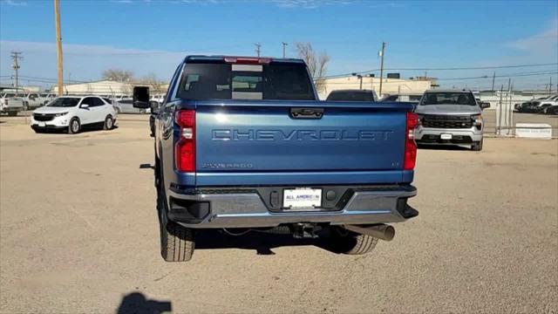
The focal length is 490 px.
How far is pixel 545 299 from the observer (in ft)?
12.9

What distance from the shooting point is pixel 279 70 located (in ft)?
19.9

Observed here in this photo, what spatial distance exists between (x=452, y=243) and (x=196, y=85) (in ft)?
11.3

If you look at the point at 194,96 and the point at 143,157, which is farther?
the point at 143,157

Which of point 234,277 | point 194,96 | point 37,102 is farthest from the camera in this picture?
point 37,102

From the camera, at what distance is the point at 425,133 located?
14.6 m

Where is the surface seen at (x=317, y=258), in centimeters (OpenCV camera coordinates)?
(40, 104, 495)

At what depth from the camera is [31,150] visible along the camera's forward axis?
557 inches

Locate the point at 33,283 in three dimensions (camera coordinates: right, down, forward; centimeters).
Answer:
(-211, 108, 418)

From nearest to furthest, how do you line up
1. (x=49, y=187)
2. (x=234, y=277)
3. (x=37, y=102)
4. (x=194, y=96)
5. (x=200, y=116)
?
(x=200, y=116) → (x=234, y=277) → (x=194, y=96) → (x=49, y=187) → (x=37, y=102)

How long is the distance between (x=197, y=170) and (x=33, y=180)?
21.9 ft

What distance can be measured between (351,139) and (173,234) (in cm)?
186

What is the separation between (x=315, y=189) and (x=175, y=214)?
1127 millimetres

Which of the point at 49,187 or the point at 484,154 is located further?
the point at 484,154

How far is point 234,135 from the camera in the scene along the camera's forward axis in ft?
12.2

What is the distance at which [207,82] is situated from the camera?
5.77 m

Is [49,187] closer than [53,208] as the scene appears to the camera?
No

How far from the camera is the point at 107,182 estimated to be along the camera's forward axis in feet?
29.1

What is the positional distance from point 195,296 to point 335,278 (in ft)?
4.17

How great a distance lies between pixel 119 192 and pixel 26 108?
34.6m

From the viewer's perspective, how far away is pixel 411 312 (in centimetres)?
372

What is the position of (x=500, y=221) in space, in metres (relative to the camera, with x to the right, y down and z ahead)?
(2.91, 0.85, 6.38)

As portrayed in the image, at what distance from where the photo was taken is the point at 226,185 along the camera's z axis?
374cm
